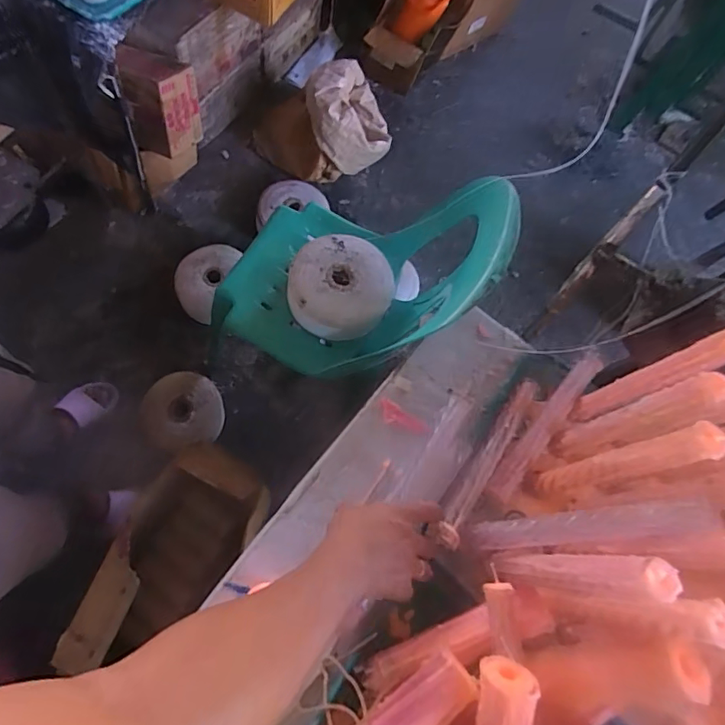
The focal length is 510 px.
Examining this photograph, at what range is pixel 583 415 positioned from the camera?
75.9 centimetres

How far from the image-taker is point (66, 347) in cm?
138.2

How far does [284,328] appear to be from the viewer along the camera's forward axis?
3.547 ft

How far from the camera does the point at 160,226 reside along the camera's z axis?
1512mm

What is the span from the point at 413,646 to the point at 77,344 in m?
1.222

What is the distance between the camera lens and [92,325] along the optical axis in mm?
1415

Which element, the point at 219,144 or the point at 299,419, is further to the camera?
the point at 219,144

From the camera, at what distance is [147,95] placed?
3.852ft

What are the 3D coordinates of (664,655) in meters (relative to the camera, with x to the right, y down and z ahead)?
(0.244, 0.237, 0.510)

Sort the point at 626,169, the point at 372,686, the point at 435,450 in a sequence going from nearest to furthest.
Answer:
the point at 372,686
the point at 435,450
the point at 626,169

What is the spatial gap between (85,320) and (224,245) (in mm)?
465

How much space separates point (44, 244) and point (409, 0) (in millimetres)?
1434

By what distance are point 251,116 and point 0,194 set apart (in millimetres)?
861

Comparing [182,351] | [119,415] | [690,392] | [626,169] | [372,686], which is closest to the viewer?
[690,392]

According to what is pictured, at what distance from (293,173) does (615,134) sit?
115.5cm

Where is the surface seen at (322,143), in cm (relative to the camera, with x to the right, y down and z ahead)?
(-12.7, -68.3, 151.0)

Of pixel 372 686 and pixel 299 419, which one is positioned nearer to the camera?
pixel 372 686

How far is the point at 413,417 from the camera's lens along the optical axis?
750 mm

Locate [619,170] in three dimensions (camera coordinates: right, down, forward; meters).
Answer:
(0.842, -0.656, 1.784)

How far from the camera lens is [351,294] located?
3.431ft

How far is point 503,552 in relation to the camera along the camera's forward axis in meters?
0.649

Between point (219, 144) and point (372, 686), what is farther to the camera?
point (219, 144)

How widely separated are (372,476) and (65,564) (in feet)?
2.673
